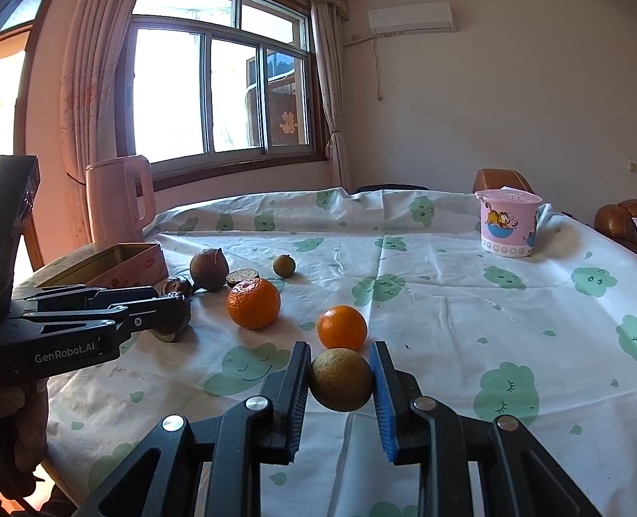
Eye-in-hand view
Does the camera see the surface at [458, 215] from a shorter distance than the surface at [148, 153]?
A. No
B. Yes
Answer:
B. Yes
The surface at [304, 70] farther than the surface at [213, 141] by?
A. 0.12 meters
B. 0.26 meters
C. 0.57 meters
Answer:
C. 0.57 meters
Checking: how far is the surface at [340, 177] from my camera right now?
A. 5.26 meters
B. 2.46 meters
Answer:
B. 2.46 meters
What's the camera's distance to the surface at [429, 179]?
A. 4.26 meters
B. 2.33 meters
Answer:
B. 2.33 meters
Find the distance between the surface at [395, 119] and the camera.
A. 4.93 meters
B. 2.31 meters
C. 1.08 meters
Answer:
B. 2.31 meters
